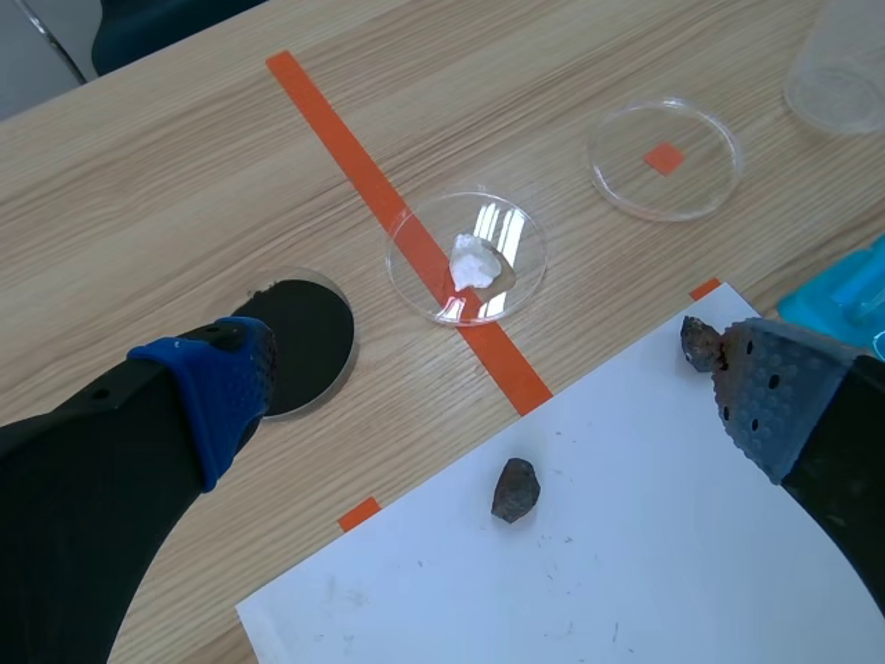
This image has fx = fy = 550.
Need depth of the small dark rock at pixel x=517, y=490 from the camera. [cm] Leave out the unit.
23.7
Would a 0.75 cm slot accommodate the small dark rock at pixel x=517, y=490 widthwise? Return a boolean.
False
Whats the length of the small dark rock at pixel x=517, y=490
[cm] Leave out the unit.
2.7
